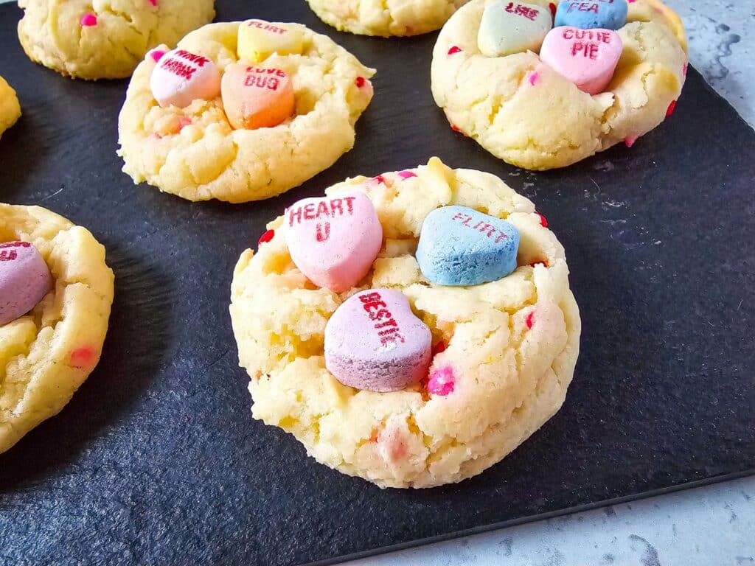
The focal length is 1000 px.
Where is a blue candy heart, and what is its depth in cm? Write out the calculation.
Location: (466, 247)
Edge pixels: (417, 245), (517, 249)
Apparent size = sqrt((517 - 417)**2 + (249 - 245)**2) = 100 px
Real size ~ 1.8 cm
Distance from the camera = focal length * real size / apparent size = 1000 * 1.8 / 100 = 18.0 cm
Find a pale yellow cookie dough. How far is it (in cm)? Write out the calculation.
Location: (453, 315)
Edge pixels: (248, 372), (577, 312)
Apparent size = sqrt((577 - 248)**2 + (372 - 312)**2) = 334 px
Real size ~ 5.9 cm
Distance from the camera = focal length * real size / apparent size = 1000 * 5.9 / 334 = 17.7 cm
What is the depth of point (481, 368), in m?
0.168
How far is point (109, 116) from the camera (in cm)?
24.5
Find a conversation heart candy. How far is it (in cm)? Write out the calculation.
Location: (377, 342)
Edge pixels: (327, 323), (429, 362)
Apparent size = sqrt((429 - 327)**2 + (362 - 323)**2) = 109 px
Real size ~ 1.8 cm
Distance from the camera = focal length * real size / apparent size = 1000 * 1.8 / 109 = 16.5 cm
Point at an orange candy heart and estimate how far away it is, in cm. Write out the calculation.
Location: (256, 96)
Edge pixels: (220, 88), (294, 105)
Apparent size = sqrt((294 - 220)**2 + (105 - 88)**2) = 76 px
Real size ~ 1.6 cm
Distance from the camera = focal length * real size / apparent size = 1000 * 1.6 / 76 = 21.1 cm
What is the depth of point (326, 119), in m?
0.217
